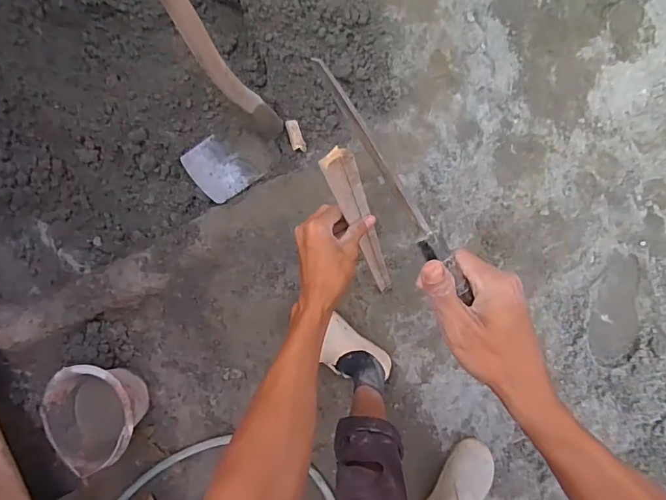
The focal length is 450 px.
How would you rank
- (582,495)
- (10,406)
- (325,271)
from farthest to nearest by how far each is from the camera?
(10,406), (325,271), (582,495)

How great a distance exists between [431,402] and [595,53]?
100.7 centimetres

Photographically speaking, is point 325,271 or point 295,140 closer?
point 325,271

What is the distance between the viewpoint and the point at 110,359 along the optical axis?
120.5 centimetres

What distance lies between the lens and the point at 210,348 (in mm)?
1194

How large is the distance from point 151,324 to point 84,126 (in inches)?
21.88

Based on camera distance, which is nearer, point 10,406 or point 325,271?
point 325,271

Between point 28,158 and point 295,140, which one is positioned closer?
point 295,140

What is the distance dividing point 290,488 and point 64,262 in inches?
47.00

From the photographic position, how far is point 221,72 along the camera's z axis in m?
0.775

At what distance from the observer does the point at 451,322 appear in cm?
35.4

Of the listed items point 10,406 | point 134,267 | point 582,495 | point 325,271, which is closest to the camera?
point 582,495

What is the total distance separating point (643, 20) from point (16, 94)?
165.2 cm

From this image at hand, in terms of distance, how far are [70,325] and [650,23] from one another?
1665 mm

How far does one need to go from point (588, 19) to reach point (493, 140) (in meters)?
0.396

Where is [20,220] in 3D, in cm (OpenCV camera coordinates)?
(-93.1, -8.6, 129.8)

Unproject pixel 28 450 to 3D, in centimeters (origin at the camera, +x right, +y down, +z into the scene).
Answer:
(-86.7, 57.0, 124.1)

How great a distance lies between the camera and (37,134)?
4.004 ft

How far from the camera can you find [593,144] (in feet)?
3.896

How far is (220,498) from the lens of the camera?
34.7 centimetres

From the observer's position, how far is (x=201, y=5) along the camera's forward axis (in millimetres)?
1167

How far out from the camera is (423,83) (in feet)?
3.671

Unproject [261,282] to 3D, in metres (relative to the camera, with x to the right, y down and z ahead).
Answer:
(-0.189, 0.086, 1.160)
